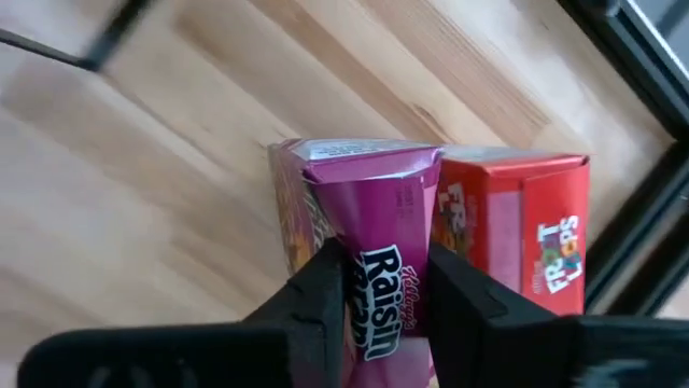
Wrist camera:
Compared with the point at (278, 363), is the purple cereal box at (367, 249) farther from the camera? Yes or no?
Yes.
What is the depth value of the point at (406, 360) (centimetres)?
9.0 centimetres from the camera.
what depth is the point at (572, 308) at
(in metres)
0.136 metres, roughly.
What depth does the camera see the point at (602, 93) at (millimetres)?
257 millimetres from the camera.
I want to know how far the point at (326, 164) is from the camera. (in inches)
Around 3.3 inches.
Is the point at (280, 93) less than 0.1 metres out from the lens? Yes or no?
No.
